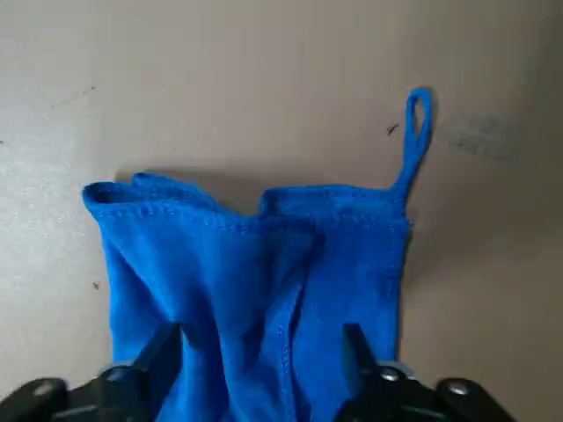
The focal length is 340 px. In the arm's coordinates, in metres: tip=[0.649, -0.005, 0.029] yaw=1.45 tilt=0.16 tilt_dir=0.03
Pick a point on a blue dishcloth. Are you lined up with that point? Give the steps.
Blue dishcloth: at (255, 289)
Spot straight below the gripper: (264, 324)
Offset right in the image ≈ -0.003 m
Offset up in the image ≈ 0.023 m
Image right, in the arm's axes = (cos(yaw), sin(yaw)) = (cos(1.45), sin(1.45)) = (0.121, 0.993)
Image up, in the arm's axes = (-sin(yaw), cos(yaw)) = (-0.993, 0.121)
Move = offset right · image right + offset up · image up = -0.003 · (0.121, 0.993) + 0.023 · (-0.993, 0.121) = (-0.023, 0.000) m
Target = tip + move = (0.649, -0.005) + (-0.023, 0.000) = (0.626, -0.005) m
Length of the move = √((-0.023)² + 0.000²) = 0.023 m
Lined up (within 0.02 m)? 0.023 ≥ 0.02, so no
